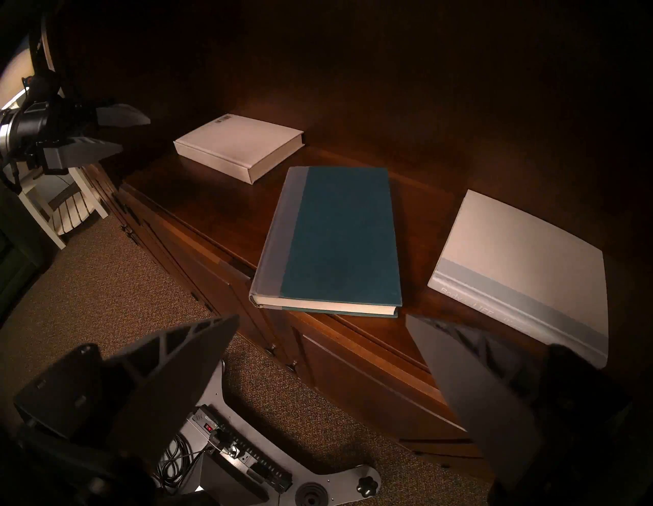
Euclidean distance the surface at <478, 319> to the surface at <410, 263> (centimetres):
10.3
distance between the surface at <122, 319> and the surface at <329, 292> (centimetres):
135.2
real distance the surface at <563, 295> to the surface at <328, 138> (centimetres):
44.4
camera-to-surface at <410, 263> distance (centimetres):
31.5
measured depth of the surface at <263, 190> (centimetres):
42.0
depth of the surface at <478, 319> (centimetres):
26.1
